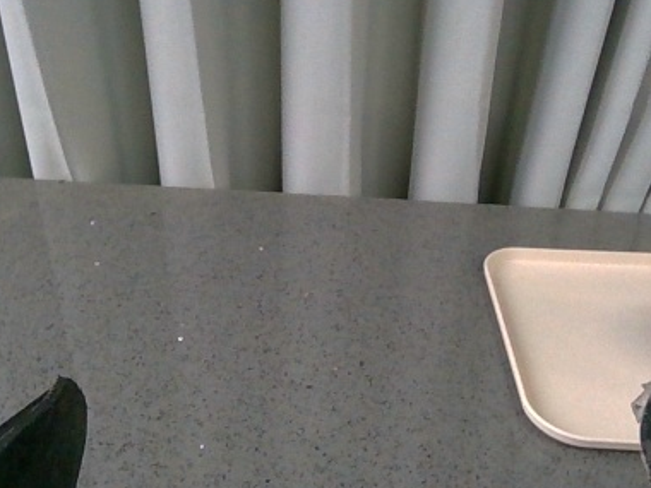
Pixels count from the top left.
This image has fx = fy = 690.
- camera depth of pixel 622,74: 61.1 cm
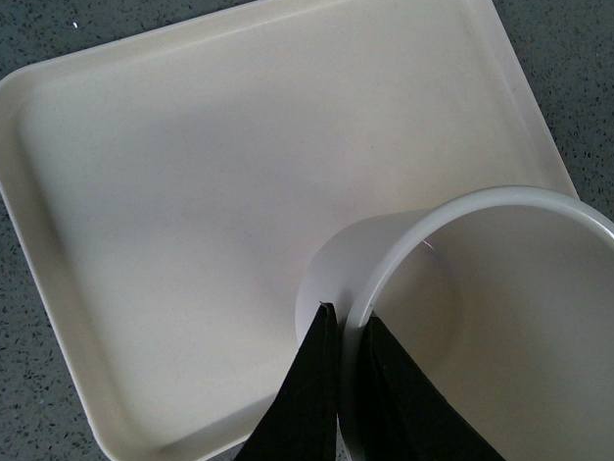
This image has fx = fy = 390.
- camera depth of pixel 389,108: 24.4 cm
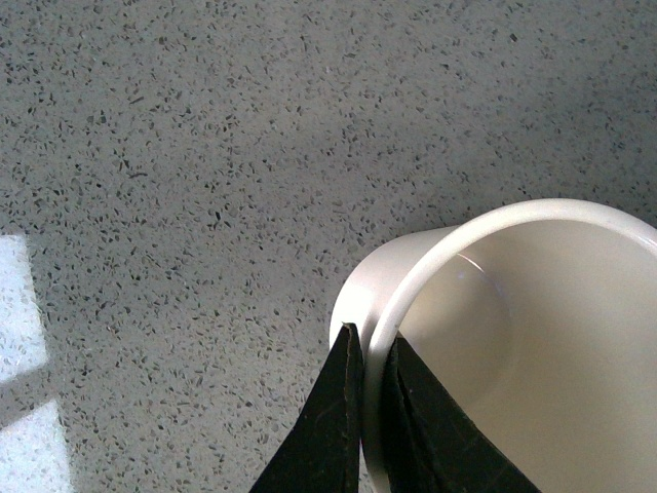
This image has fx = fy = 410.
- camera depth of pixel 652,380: 10.9 cm
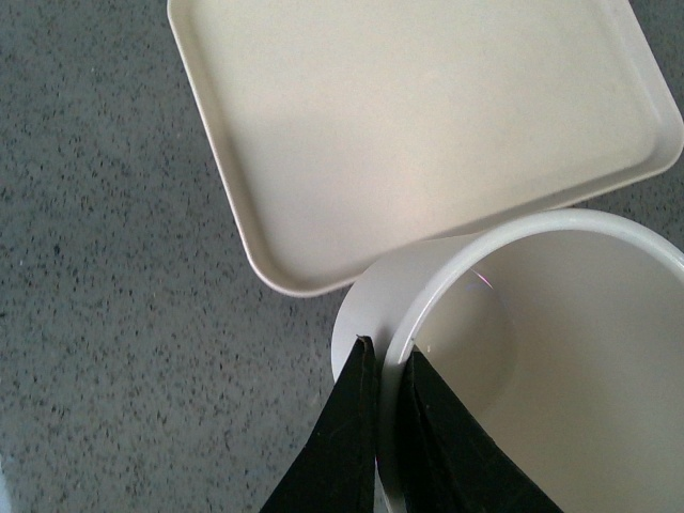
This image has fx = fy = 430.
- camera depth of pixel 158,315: 23.5 cm
